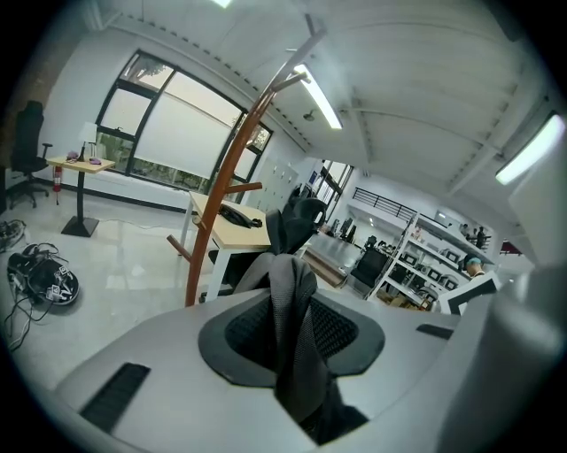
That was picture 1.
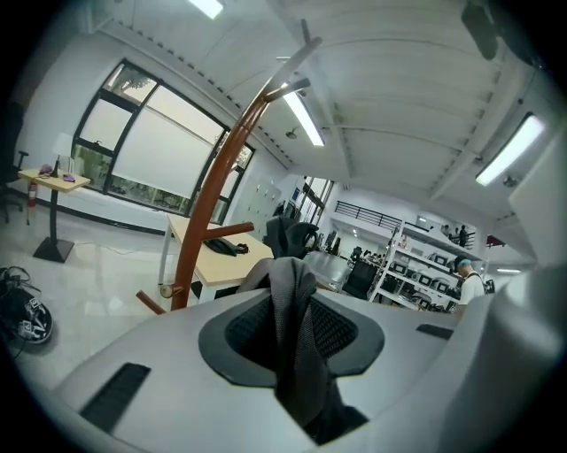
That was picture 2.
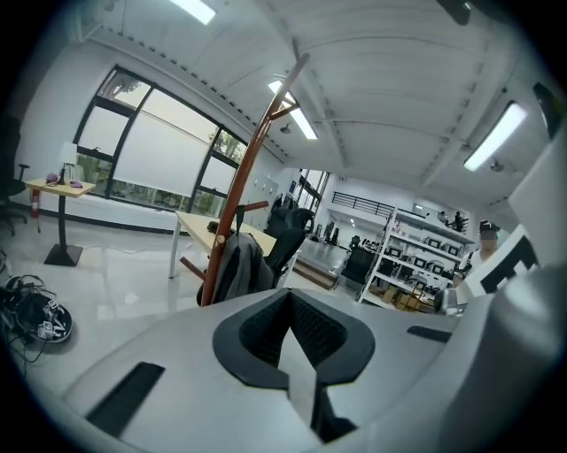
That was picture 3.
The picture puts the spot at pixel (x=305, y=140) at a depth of 261 centimeters.
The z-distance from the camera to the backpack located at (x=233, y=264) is 25 centimeters.
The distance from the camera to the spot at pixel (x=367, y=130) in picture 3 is 163 centimeters.
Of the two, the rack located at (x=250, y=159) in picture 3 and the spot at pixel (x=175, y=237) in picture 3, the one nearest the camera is the rack located at (x=250, y=159) in picture 3.
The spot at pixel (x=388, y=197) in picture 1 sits 374 centimeters from the camera.
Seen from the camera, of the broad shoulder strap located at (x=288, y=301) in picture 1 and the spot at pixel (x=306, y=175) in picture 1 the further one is the spot at pixel (x=306, y=175) in picture 1.
